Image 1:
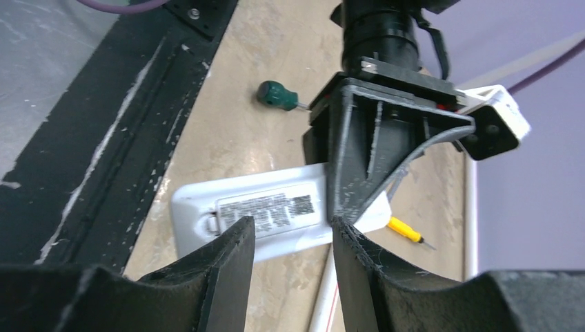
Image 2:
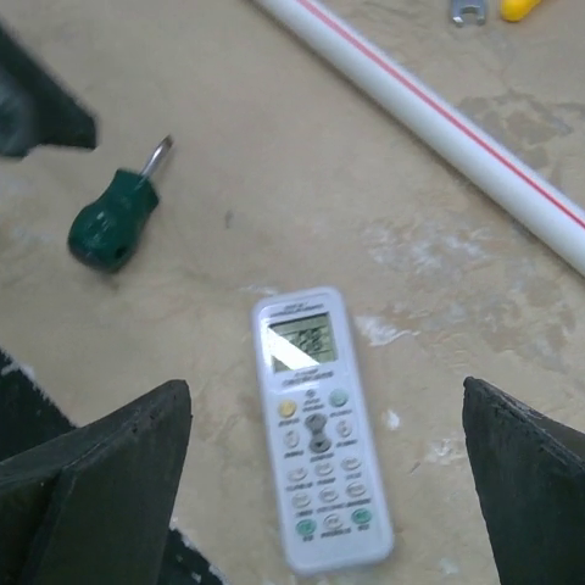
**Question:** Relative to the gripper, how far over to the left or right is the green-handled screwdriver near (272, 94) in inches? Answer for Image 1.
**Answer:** 1.2 inches left

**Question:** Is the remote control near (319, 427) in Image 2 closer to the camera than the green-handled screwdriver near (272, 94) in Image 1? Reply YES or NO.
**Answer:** YES

